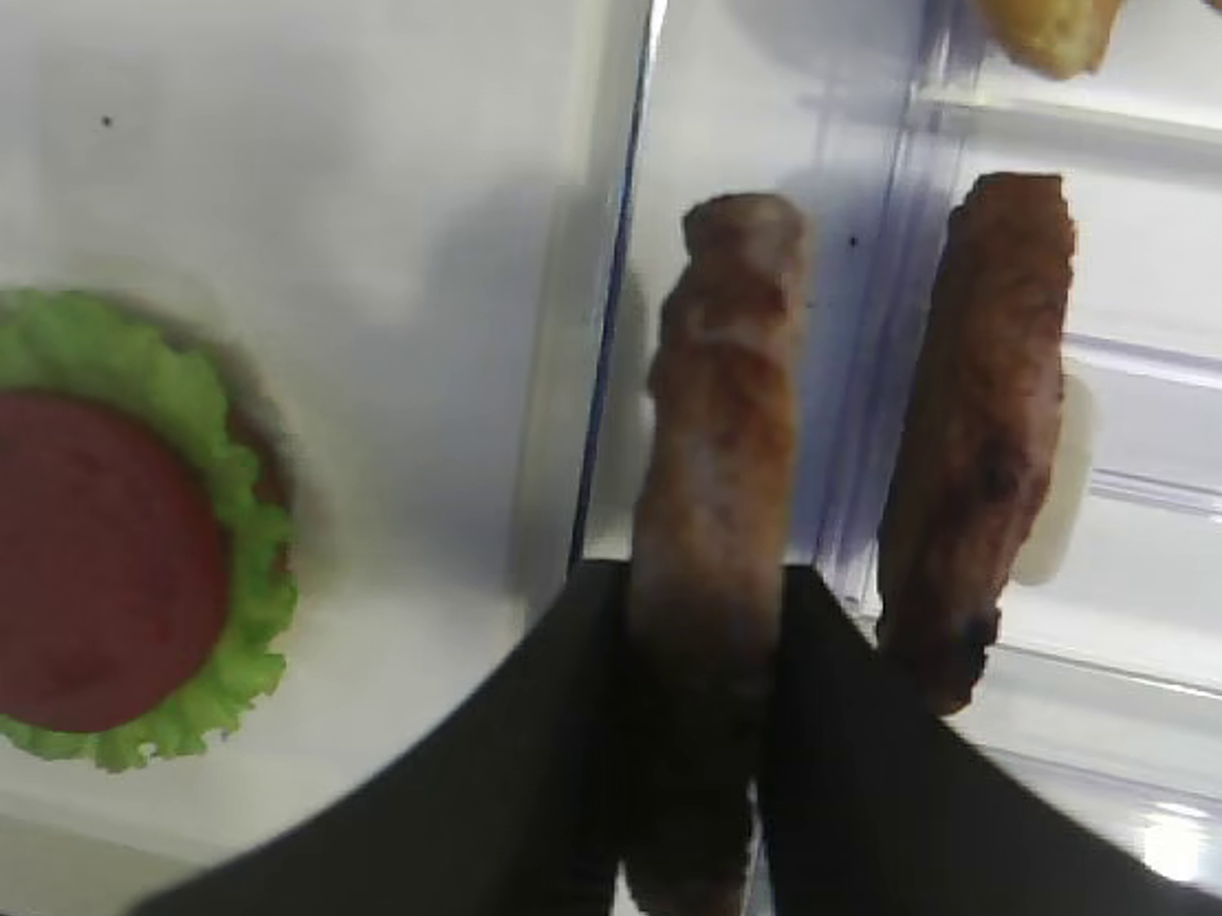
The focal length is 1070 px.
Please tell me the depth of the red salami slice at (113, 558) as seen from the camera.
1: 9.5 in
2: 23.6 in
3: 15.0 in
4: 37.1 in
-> 1
